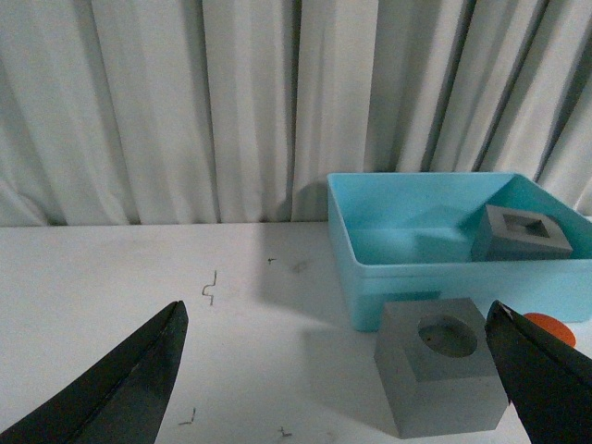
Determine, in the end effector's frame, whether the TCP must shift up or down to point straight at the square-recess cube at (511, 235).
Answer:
Down.
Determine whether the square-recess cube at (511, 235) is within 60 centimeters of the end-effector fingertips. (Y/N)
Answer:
Y.
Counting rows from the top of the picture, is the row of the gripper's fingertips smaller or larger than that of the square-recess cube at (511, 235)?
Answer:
Larger.
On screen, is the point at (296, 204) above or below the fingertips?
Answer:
Above.
